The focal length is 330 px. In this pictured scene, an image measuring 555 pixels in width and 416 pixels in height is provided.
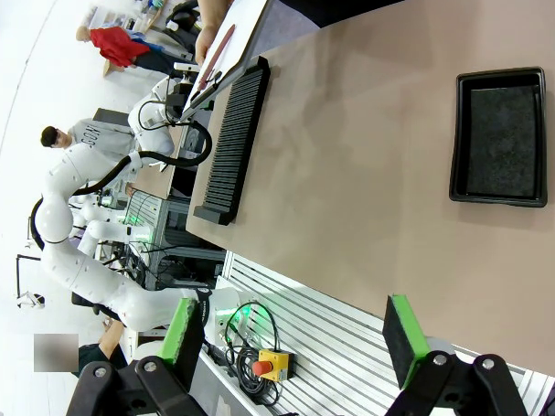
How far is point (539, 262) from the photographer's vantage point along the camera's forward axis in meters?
0.306

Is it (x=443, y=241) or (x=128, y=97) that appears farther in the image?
(x=128, y=97)

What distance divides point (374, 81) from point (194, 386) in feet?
3.836

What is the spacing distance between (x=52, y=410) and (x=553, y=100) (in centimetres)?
551.0

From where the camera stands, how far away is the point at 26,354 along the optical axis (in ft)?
10.512

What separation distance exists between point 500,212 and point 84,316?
5222 mm

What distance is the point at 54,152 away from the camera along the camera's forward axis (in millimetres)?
3876

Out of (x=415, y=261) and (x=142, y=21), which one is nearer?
(x=415, y=261)

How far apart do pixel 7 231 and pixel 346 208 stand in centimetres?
498.6

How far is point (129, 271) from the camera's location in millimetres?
2161

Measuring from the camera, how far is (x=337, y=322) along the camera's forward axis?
731 mm

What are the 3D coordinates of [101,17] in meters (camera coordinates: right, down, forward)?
(-2.550, -2.744, 3.695)

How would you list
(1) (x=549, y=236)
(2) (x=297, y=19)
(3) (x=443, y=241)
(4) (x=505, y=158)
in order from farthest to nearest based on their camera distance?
(2) (x=297, y=19), (3) (x=443, y=241), (4) (x=505, y=158), (1) (x=549, y=236)

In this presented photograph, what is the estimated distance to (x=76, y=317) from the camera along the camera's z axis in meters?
4.088

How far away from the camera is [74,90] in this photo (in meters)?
3.882

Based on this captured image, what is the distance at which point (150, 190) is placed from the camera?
2.150 meters

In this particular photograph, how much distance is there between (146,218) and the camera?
210.3cm

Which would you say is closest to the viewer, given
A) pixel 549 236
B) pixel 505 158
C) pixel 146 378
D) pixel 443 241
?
pixel 146 378

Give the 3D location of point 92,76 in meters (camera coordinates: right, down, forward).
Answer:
(-2.701, -1.927, 4.011)

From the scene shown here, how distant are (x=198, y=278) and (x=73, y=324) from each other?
3019mm

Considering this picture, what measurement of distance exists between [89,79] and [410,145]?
16.134 feet

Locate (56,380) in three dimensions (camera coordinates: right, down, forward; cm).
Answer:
(-309.2, 239.0, 337.3)

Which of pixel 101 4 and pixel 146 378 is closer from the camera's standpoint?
pixel 146 378
